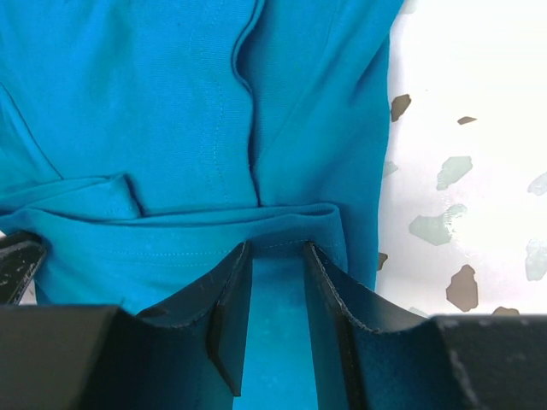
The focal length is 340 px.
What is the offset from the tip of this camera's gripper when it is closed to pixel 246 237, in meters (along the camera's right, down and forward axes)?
(-0.014, -0.006, 0.001)

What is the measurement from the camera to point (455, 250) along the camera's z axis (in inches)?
5.23

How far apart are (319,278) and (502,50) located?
96mm

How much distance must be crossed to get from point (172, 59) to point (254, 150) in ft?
0.17

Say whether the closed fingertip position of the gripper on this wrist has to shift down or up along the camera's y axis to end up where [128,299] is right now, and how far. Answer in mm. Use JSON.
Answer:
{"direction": "down", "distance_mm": 34}

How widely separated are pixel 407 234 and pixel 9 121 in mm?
212

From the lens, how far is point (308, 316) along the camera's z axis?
0.13 meters

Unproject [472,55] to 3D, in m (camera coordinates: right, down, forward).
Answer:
(0.065, -0.052, 0.112)

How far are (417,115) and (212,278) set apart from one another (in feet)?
0.30

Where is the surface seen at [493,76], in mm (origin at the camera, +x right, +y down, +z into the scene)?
(72, -45, 112)

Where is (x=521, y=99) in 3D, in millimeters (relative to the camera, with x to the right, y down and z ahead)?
(81, -37, 111)

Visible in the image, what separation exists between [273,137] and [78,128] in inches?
4.05

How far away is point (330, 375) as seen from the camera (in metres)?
0.08

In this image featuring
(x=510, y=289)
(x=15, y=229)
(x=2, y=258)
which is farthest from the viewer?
(x=15, y=229)

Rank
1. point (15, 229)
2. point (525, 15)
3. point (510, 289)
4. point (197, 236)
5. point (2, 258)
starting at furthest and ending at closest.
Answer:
point (15, 229), point (2, 258), point (197, 236), point (510, 289), point (525, 15)

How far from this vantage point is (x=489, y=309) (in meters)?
0.14

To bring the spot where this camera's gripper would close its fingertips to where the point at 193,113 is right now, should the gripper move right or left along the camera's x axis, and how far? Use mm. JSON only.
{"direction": "left", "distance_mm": 35}

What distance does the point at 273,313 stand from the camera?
6.36 inches

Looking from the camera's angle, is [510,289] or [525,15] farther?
[510,289]

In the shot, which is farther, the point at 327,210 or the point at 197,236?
the point at 197,236

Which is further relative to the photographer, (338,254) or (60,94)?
(60,94)

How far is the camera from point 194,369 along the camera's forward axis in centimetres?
5.7

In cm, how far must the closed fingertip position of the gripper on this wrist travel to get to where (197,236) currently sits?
3.9

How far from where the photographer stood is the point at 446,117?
0.12m

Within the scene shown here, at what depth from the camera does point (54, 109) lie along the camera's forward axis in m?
0.17

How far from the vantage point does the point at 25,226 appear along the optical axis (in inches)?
7.98
